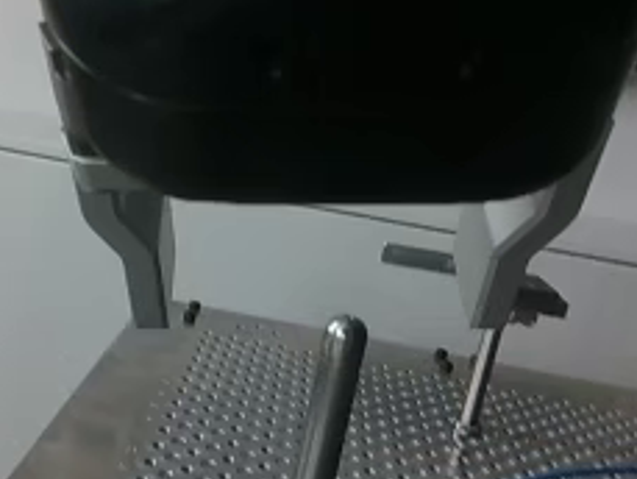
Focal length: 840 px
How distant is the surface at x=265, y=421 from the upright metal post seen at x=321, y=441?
0.299 metres
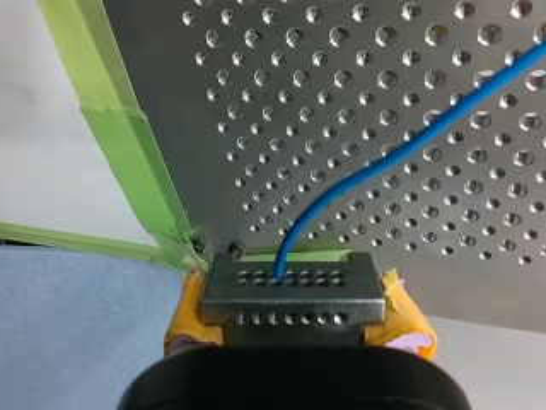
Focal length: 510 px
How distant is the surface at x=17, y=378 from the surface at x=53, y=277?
0.200 metres
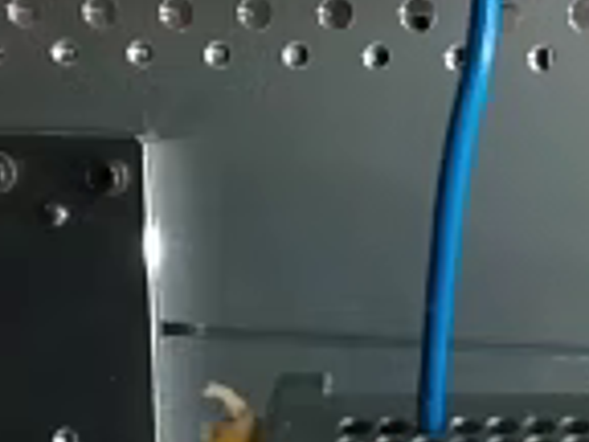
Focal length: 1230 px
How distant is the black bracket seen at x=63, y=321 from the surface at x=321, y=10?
0.104 metres
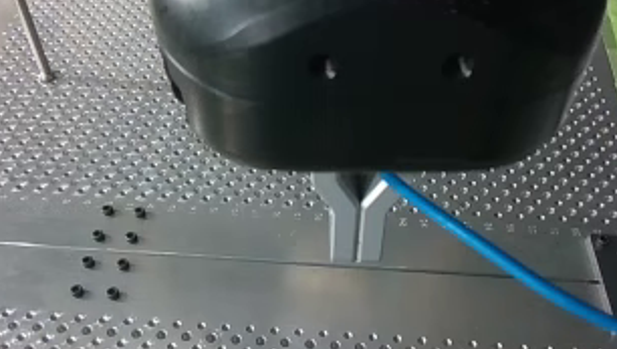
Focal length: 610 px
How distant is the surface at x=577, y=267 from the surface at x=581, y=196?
0.089 metres
